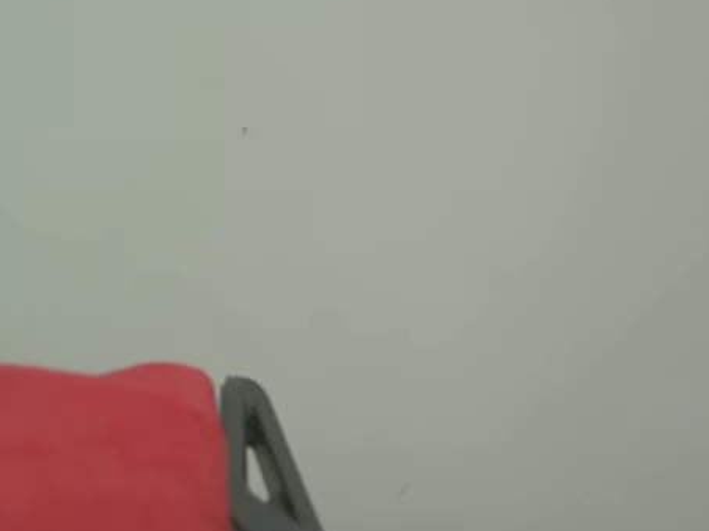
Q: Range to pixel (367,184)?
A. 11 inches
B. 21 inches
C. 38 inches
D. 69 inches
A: B
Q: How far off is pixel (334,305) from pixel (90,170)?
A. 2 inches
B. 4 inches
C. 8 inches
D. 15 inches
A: C
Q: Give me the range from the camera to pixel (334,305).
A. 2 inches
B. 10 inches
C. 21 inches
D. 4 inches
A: C
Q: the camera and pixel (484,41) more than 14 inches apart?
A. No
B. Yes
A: B
